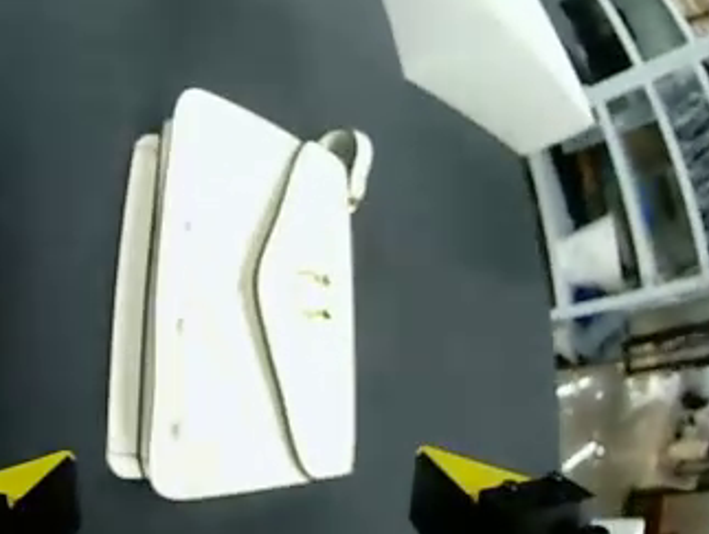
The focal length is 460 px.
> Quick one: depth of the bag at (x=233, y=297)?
about 21.3 centimeters
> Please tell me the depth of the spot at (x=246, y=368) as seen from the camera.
about 20.9 centimeters
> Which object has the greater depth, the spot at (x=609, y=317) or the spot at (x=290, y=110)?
the spot at (x=609, y=317)
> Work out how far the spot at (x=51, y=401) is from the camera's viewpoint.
about 18.7 centimeters
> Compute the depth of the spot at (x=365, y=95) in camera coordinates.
about 44.3 centimeters
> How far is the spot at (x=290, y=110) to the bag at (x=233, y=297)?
about 20.4 centimeters
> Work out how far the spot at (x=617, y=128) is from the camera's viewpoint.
about 243.0 centimeters
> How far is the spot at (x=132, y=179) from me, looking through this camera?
about 24.5 centimeters
